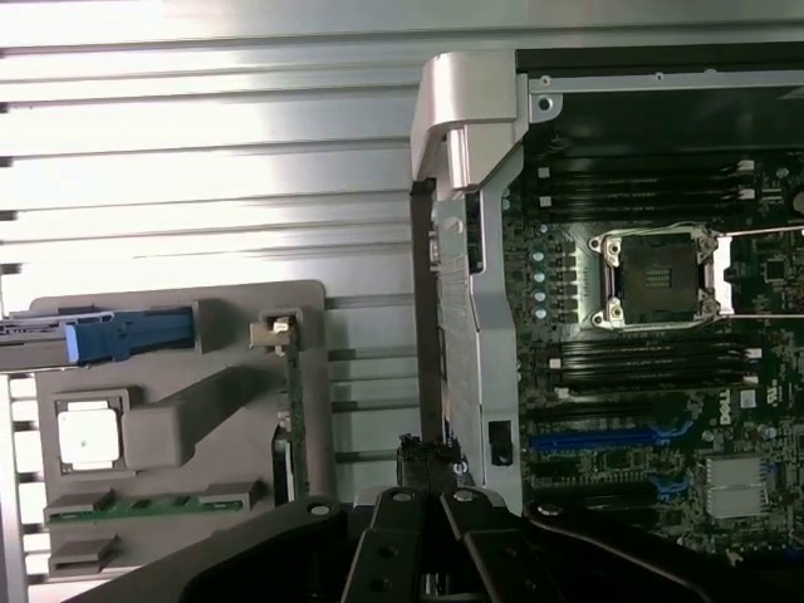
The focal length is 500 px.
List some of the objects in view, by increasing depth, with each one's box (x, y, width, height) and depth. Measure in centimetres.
1. blue plastic connector: [63, 308, 132, 58]; 22.4 cm
2. silver CPU chip: [58, 401, 64, 70]; 35.3 cm
3. blue plastic connector: [529, 421, 163, 31]; 36.3 cm
4. green motherboard: [504, 153, 300, 410]; 36.4 cm

